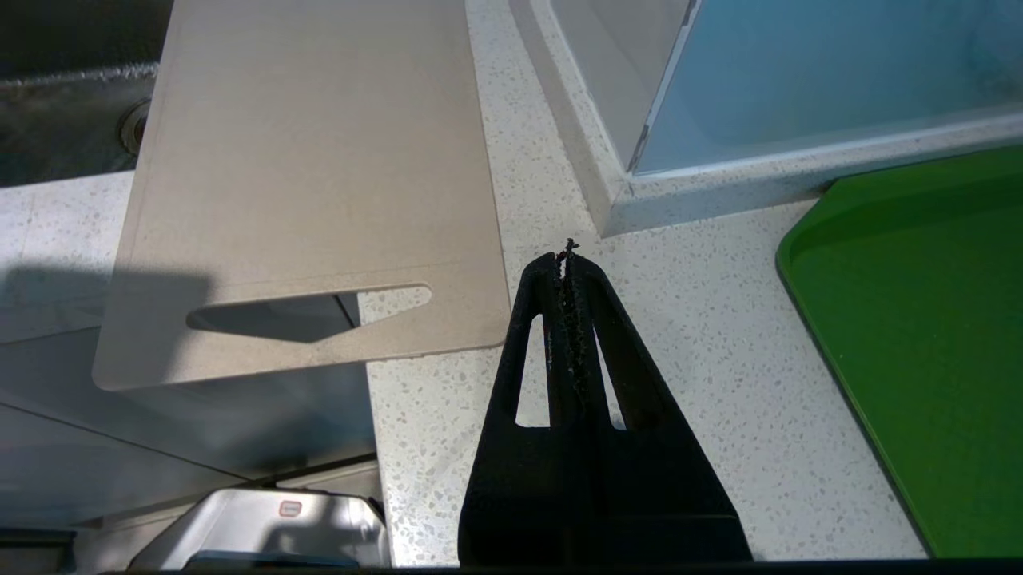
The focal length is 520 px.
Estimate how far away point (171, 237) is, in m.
0.340
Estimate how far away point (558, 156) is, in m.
0.396
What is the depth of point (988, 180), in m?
0.387
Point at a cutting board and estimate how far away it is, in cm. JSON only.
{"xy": [310, 192], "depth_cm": 36.1}
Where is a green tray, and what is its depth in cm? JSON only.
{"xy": [900, 256], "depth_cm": 37.6}
